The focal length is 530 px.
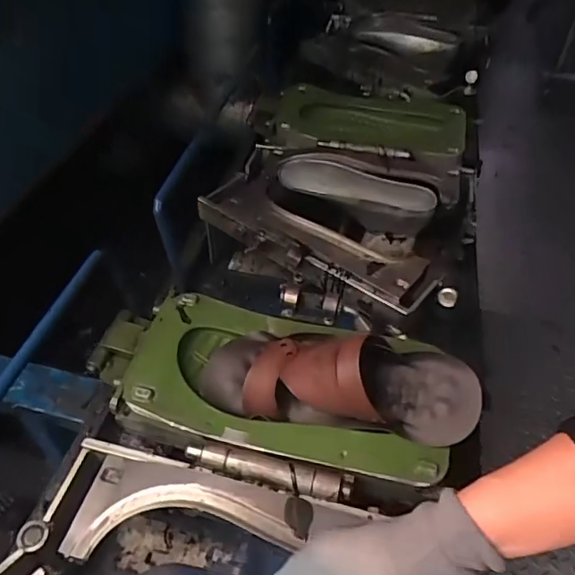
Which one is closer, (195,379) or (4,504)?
(195,379)

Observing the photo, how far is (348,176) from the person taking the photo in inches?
34.22

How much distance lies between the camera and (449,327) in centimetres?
96.2

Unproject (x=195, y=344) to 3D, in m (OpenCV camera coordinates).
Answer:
(-0.111, 0.069, 0.630)

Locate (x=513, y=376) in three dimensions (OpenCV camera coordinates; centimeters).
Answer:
(79.1, 31.0, 187.7)

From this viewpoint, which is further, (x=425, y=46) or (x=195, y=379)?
(x=425, y=46)

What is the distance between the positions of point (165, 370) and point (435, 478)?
30.0 cm

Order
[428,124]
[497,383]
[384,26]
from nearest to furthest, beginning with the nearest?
[428,124] < [384,26] < [497,383]

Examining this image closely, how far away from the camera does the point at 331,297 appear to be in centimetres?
66.0

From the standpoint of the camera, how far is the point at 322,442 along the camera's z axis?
1.785 feet

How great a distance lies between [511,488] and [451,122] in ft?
2.852

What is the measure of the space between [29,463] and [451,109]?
4.106 ft

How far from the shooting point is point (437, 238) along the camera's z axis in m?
0.999

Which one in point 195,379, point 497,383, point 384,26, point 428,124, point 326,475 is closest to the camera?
point 326,475

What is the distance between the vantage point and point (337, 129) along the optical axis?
102.2 cm

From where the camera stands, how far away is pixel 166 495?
49.4 centimetres

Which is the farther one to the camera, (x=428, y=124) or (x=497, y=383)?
(x=497, y=383)

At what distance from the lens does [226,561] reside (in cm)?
60.6

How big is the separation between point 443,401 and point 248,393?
0.675 feet

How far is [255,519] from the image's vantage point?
48.1 cm

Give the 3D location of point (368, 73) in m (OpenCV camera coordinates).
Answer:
(0.195, -0.513, 1.260)

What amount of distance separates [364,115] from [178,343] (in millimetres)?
688

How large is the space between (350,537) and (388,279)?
392 mm
